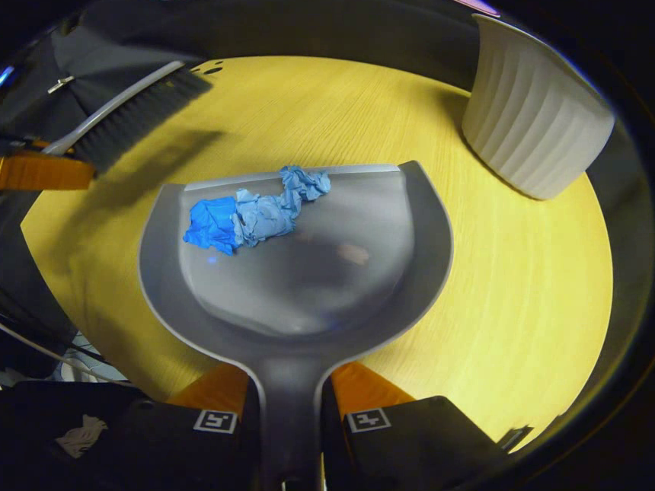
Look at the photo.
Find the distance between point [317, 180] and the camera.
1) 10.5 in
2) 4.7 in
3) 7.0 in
3
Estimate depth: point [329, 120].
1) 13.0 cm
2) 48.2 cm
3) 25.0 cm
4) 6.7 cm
3
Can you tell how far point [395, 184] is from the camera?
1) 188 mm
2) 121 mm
1
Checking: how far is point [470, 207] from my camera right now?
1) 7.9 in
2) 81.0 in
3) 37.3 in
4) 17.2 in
1
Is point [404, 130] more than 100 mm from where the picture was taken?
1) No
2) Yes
2
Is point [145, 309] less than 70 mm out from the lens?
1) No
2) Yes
1
